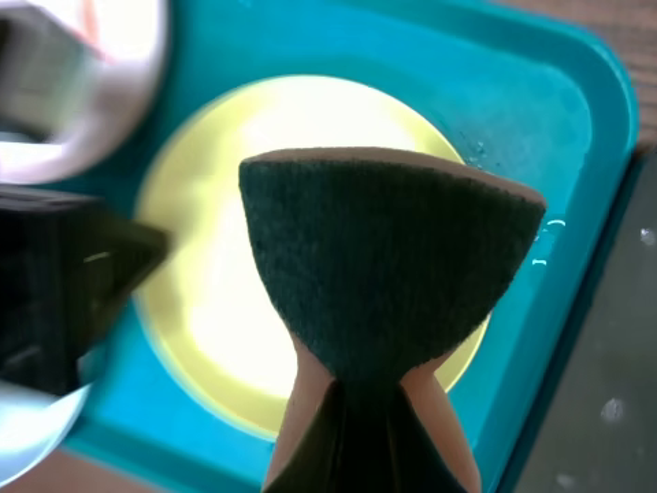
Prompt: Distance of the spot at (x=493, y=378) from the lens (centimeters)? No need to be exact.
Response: ~23 centimeters

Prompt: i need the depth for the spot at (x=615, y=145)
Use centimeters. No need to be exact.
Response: ~20 centimeters

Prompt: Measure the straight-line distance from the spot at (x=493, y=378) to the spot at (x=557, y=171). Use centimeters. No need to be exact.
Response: ~11 centimeters

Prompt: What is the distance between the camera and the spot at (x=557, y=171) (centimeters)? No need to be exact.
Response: ~21 centimeters

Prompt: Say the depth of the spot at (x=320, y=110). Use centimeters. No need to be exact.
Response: ~23 centimeters

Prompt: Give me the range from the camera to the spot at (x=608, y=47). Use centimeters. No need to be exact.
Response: ~20 centimeters

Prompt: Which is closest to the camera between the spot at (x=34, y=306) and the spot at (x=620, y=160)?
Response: The spot at (x=34, y=306)

